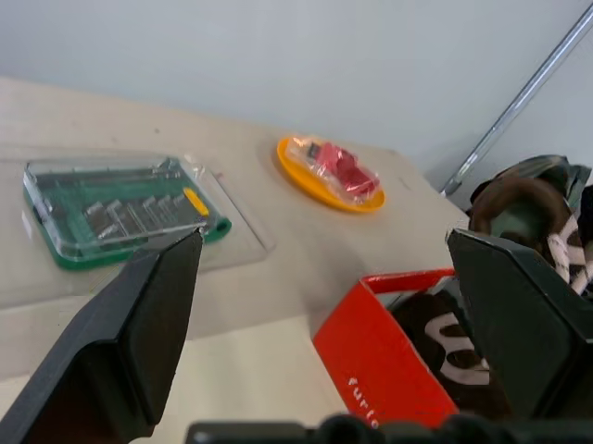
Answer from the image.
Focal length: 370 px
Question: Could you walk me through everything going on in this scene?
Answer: Two dark gripper fingers reach in over a pale tabletop against a plain light wall. On the table are a green set of small metal pieces in a clear case and an orange dish holding a red item in clear wrapping. An open red box with dark brown contents sits at the table's edge, with some camouflage-patterned material and a metal pole off to the right.

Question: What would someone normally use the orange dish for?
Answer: Holding or serving small items

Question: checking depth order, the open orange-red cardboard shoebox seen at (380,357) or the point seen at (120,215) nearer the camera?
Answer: The open orange-red cardboard shoebox.

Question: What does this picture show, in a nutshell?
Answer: A robot-style gripper's view of a pale table with a few colourful items on it and an open box near its edge.

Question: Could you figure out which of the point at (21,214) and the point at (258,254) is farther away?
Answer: The point at (258,254).

